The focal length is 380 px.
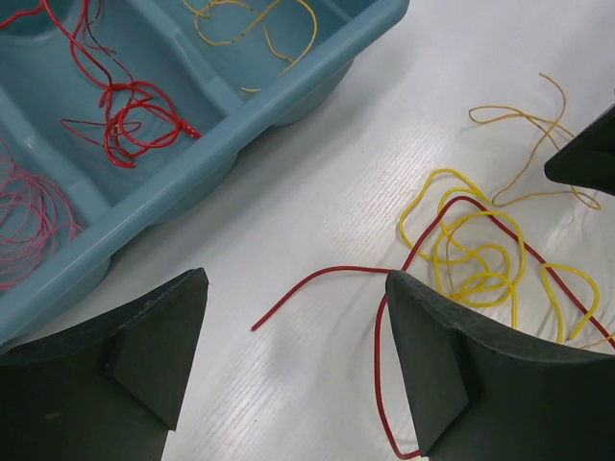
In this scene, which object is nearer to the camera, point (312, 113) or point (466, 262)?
point (466, 262)

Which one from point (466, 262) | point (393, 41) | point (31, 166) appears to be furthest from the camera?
point (393, 41)

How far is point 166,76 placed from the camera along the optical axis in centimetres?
31.3

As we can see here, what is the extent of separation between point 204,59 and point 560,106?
29.0 cm

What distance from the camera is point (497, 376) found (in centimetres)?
6.4

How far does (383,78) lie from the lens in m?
0.327

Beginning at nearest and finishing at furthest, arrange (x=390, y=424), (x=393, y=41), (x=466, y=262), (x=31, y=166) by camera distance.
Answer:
(x=390, y=424), (x=466, y=262), (x=31, y=166), (x=393, y=41)

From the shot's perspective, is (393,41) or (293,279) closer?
(293,279)

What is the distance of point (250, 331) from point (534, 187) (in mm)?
246

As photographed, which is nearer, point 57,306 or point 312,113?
point 57,306

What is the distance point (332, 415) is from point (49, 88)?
0.357 m

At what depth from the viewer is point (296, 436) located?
25.5cm

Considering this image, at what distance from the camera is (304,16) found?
1.027ft

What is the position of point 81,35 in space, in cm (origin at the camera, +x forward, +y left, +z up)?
(34.4, 21.2, 18.6)

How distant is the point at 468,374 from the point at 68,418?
7.6 centimetres

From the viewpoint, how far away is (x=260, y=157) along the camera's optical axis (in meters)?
0.312

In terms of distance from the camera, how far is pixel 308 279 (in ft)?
0.926

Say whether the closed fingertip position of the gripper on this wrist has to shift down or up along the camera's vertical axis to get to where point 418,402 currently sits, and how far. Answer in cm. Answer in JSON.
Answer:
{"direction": "down", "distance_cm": 3.3}

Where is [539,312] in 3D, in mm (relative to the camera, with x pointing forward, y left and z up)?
(268, -165, -55)

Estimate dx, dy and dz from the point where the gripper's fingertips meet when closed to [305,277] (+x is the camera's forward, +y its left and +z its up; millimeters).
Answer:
(135, -2, -15)

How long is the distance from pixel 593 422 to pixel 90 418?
84 mm

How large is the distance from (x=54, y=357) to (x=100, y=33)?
374 mm

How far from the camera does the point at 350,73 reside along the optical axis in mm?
330

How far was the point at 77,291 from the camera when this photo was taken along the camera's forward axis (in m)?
0.260

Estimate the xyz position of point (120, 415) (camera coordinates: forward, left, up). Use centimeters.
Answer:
(8.4, 4.3, -4.0)

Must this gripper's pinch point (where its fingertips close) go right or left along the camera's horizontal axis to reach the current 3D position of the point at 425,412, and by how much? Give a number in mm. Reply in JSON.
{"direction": "right", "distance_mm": 38}

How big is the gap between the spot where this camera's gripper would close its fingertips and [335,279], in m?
0.136
